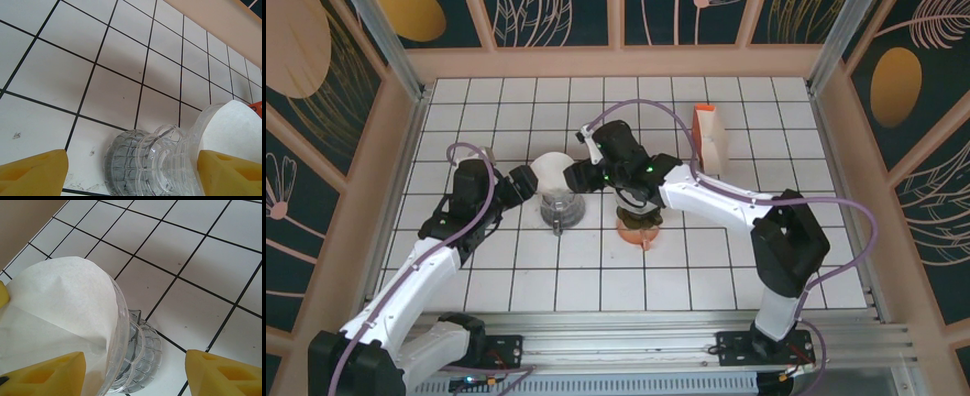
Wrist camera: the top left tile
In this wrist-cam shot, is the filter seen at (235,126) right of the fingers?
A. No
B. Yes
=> B.
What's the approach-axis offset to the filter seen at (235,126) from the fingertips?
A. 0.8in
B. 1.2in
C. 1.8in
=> C.
